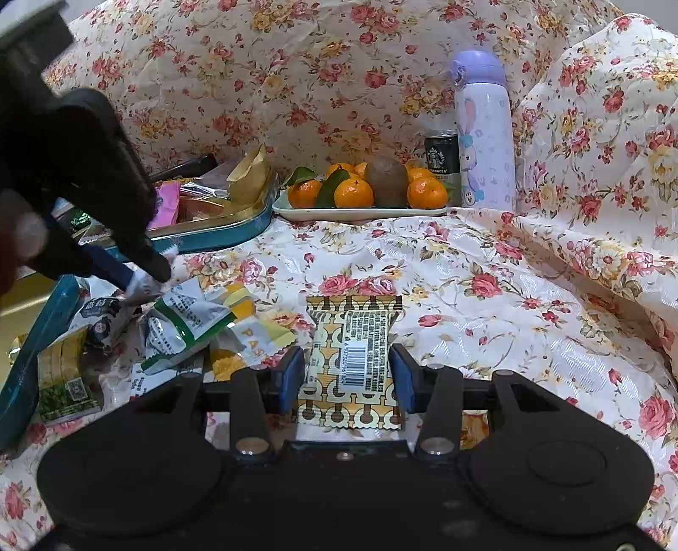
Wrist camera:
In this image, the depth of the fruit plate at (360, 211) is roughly 0.30 m.
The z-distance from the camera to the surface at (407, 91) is 0.34 m.
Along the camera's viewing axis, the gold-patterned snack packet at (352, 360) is 0.14 m out.
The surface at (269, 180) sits 0.36 m from the camera.
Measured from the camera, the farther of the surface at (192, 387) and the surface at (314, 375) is the surface at (314, 375).
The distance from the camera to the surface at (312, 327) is 0.19 m.
